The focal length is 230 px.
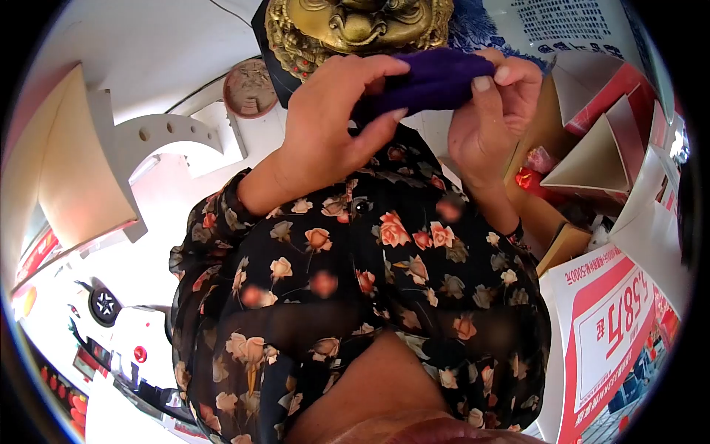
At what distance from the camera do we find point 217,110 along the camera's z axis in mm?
1100

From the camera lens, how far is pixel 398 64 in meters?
0.12

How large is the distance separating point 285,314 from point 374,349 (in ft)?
0.23

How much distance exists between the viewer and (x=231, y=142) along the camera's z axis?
1.23m

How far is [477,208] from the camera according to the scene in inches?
8.86

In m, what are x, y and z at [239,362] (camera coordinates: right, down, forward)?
(-0.087, 0.118, 0.139)

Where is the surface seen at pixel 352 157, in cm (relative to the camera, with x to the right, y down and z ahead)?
(0.4, -4.5, 17.2)

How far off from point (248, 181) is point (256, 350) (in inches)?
6.43

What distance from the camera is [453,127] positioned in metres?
0.20

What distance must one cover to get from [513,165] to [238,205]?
870 mm

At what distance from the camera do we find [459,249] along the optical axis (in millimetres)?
181

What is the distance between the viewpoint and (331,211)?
0.21m

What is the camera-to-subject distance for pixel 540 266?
45.6 centimetres

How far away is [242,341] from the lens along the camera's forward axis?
15.1 centimetres

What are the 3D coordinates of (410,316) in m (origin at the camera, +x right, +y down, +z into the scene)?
(0.050, 0.082, 0.165)
